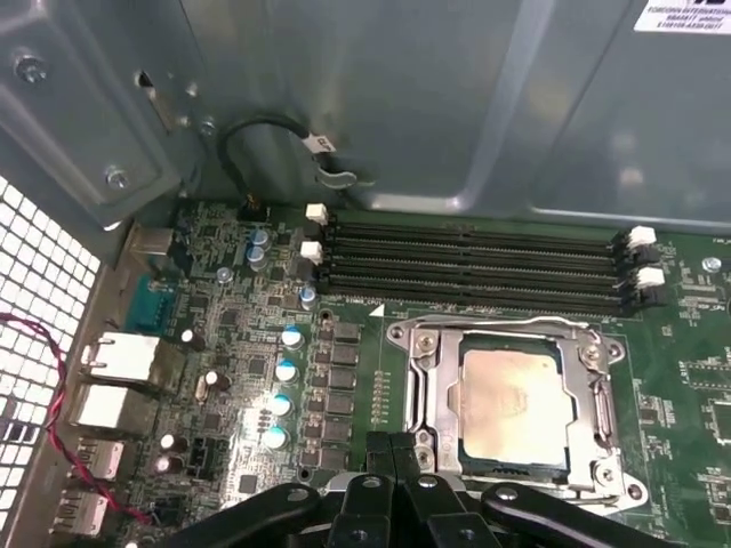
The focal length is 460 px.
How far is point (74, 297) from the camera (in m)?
0.160
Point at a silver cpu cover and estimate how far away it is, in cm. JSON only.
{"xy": [500, 411], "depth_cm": 17.7}
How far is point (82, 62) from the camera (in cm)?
12.2
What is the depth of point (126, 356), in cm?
16.6
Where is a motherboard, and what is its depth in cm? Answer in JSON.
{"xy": [295, 370], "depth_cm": 18.5}
